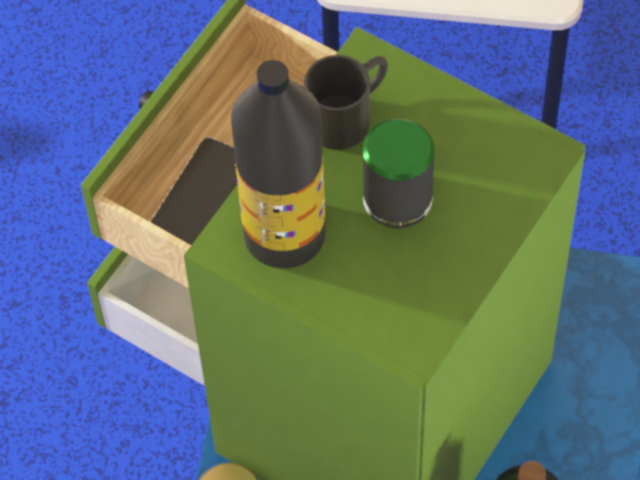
i need the depth for the mug at (344, 97)
A) 4.55 m
B) 1.29 m
C) 2.42 m
D) 8.56 m
C)
How much farther into the scene does the spot at (257, 444) lie than the bottle at (279, 168)?
A) 0.54 m
B) 0.36 m
A)
What depth does the camera see the spot at (538, 432) at?
A) 10.75 m
B) 21.04 m
C) 2.80 m
D) 5.49 m
C)
How far from the camera would you say the phone at (198, 191) is?
A) 9.13 m
B) 2.51 m
C) 4.79 m
B)
please estimate depth for the can at (398, 173)
A) 2.25 m
B) 4.93 m
A)
